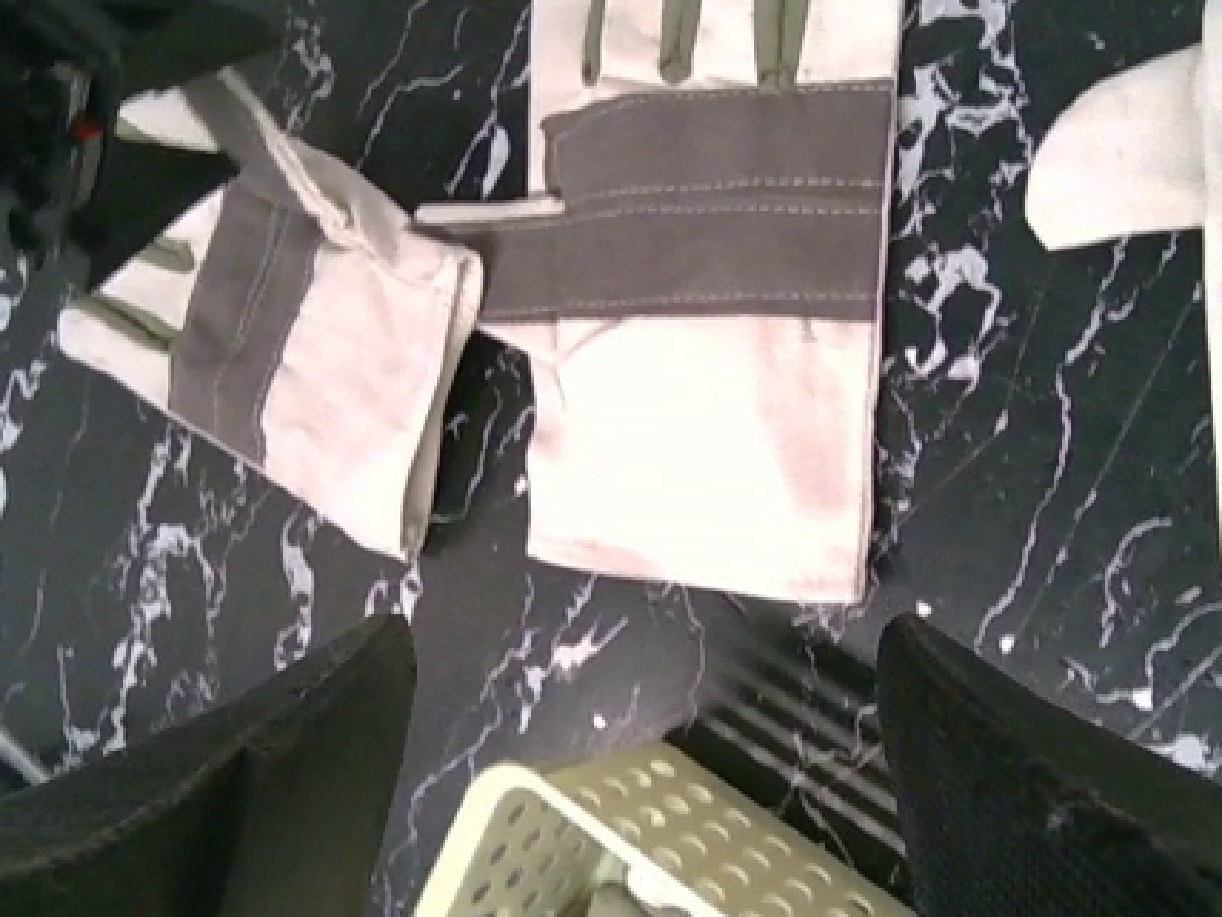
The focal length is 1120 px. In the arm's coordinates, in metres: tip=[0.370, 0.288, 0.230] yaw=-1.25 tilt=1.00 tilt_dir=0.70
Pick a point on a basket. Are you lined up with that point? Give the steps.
Basket: at (538, 841)
Where the gripper would land, going straight down: (1006, 580)
Gap right in the image ≈ -0.133 m
Gap up in the image ≈ -0.083 m
Image right, in the arm's axes = (cos(yaw), sin(yaw)) = (cos(-1.25), sin(-1.25)) = (0.315, -0.949)
Image up, in the arm's axes = (-sin(yaw), cos(yaw)) = (0.949, 0.315)
Move = gap right * image right + gap up * image up = -0.133 * (0.315, -0.949) + (-0.083) * (0.949, 0.315) = (-0.121, 0.100) m
Target = tip + move = (0.370, 0.288) + (-0.121, 0.100) = (0.249, 0.388) m
Length of the move = sqrt((-0.121)^2 + 0.100^2) = 0.157 m
Lined up (within 0.02 m)? 0.157 >= 0.02, so no
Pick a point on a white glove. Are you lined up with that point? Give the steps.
White glove: at (292, 321)
Where the gripper would land, going straight down: (1006, 580)
Gap right in the image ≈ -0.283 m
Gap up in the image ≈ 0.099 m
Image right, in the arm's axes = (cos(yaw), sin(yaw)) = (cos(-1.25), sin(-1.25)) = (0.315, -0.949)
Image up, in the arm's axes = (-sin(yaw), cos(yaw)) = (0.949, 0.315)
Move = gap right * image right + gap up * image up = -0.283 * (0.315, -0.949) + 0.099 * (0.949, 0.315) = (0.005, 0.300) m
Target = tip + move = (0.370, 0.288) + (0.005, 0.300) = (0.375, 0.588) m
Length of the move = sqrt(0.005^2 + 0.300^2) = 0.300 m
Lined up (within 0.02 m)? 0.300 >= 0.02, so no
